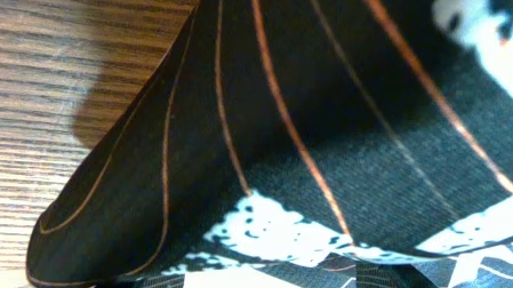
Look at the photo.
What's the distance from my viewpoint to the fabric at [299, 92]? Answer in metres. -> 0.054m.
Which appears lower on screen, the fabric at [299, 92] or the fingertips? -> The fingertips.
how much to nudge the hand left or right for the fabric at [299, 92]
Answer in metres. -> Right by 0.005m.
